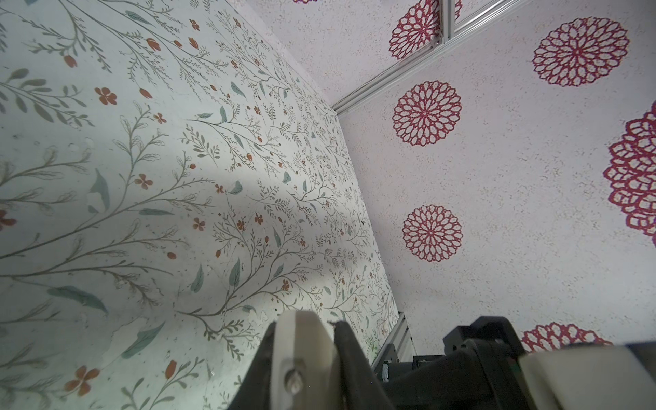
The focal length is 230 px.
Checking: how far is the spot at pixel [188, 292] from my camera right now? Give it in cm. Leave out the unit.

21.3

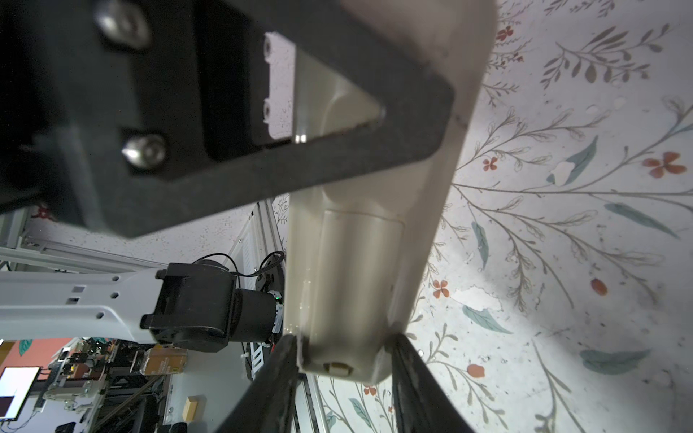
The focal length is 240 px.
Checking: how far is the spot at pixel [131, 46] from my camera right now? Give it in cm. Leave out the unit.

4.3

